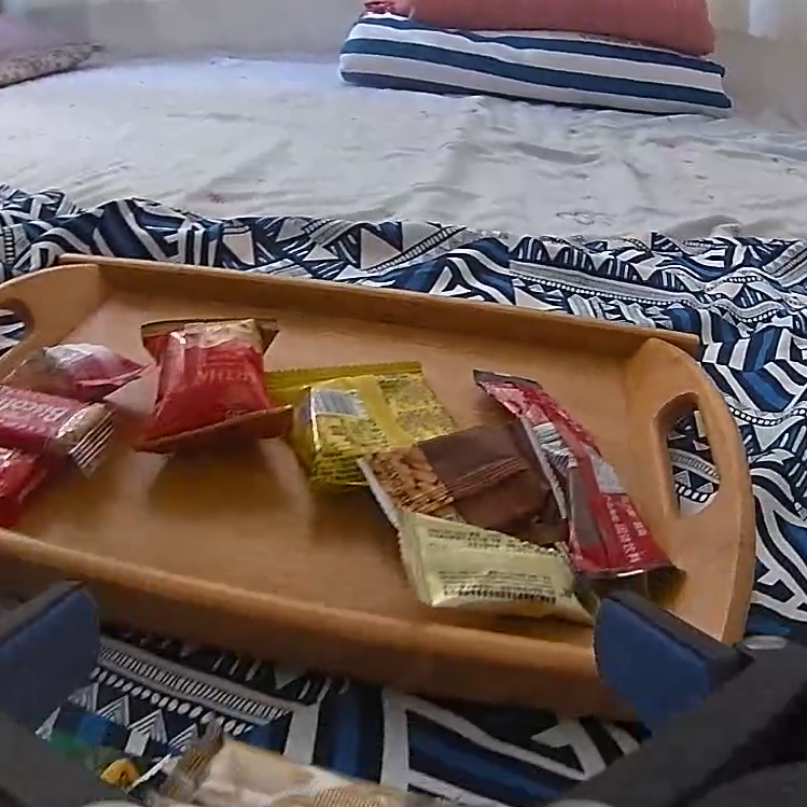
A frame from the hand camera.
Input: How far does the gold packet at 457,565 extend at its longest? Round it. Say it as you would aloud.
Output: Six centimetres
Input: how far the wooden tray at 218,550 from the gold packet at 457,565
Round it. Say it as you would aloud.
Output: Nine centimetres
